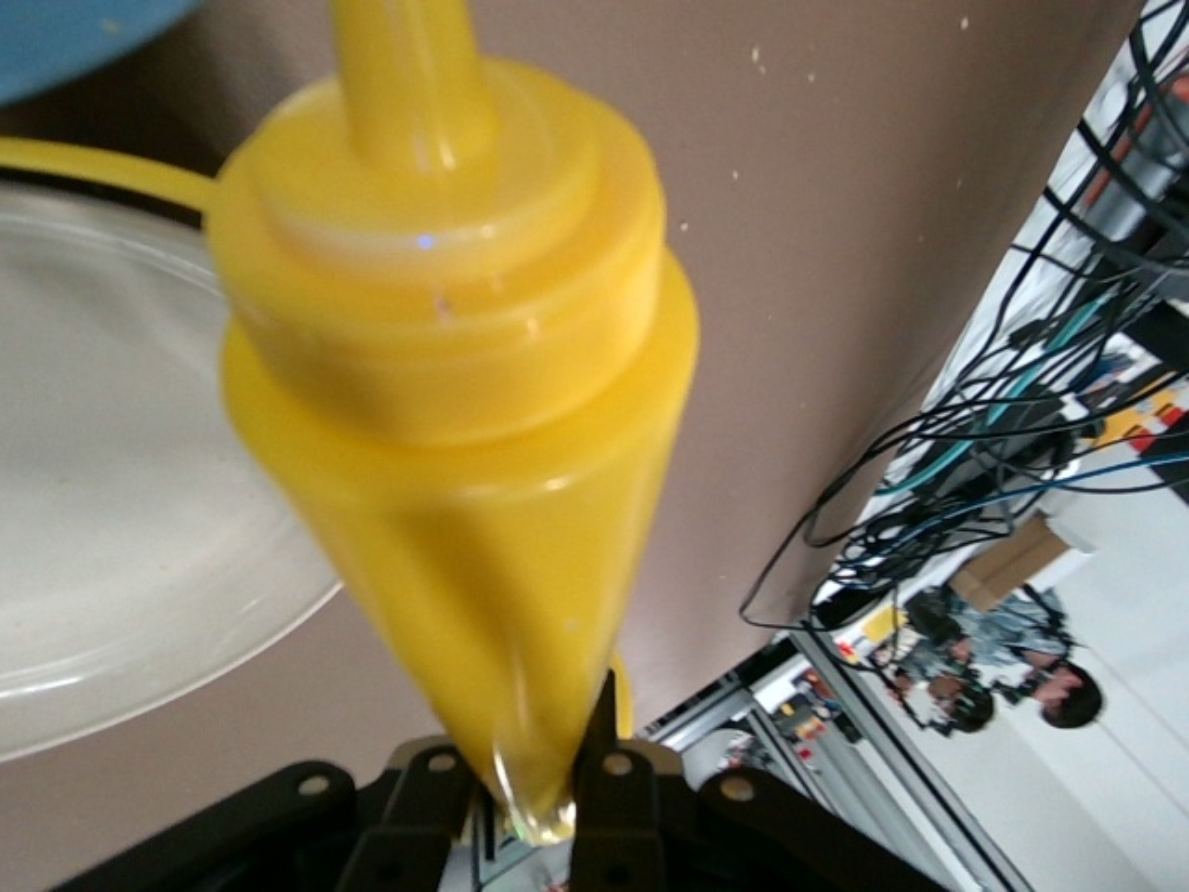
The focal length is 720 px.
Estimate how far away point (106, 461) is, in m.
0.190
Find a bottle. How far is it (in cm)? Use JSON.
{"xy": [459, 352], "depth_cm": 8.0}
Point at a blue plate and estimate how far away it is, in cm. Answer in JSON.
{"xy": [51, 38], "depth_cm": 11.0}
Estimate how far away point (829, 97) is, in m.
0.247
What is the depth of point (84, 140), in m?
0.140
